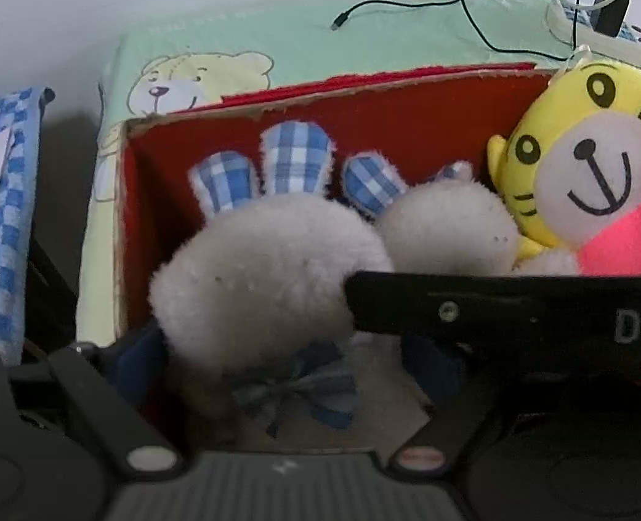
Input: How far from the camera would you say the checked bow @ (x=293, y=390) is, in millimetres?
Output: Approximately 122 millimetres.
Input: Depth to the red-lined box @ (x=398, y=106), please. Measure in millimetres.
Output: Around 230 millimetres.
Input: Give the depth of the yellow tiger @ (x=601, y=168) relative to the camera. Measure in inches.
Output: Maybe 8 inches.
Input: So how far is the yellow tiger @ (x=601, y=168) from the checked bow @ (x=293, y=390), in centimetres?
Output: That's roughly 18 centimetres.
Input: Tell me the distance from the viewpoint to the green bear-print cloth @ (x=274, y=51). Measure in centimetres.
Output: Estimated at 47 centimetres.
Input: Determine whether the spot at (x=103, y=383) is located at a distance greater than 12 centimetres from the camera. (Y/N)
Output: N
